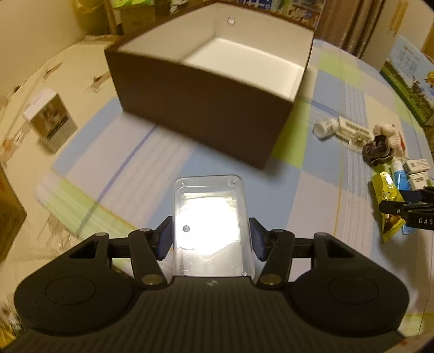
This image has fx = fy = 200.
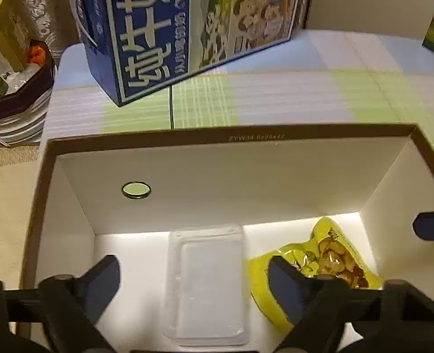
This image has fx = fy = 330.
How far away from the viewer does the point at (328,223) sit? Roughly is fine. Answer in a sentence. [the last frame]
The camera sees the point at (328,223) at a depth of 10 inches.
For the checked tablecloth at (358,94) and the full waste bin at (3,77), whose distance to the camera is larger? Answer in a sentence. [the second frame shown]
Ranking the checked tablecloth at (358,94) and the full waste bin at (3,77) by depth, the farther comes out as the full waste bin.
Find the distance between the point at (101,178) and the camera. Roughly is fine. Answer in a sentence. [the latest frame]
The distance from the camera to the point at (101,178) is 8 inches.
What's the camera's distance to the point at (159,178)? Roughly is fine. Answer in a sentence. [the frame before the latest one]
As far as I can tell, the point at (159,178) is 10 inches from the camera.
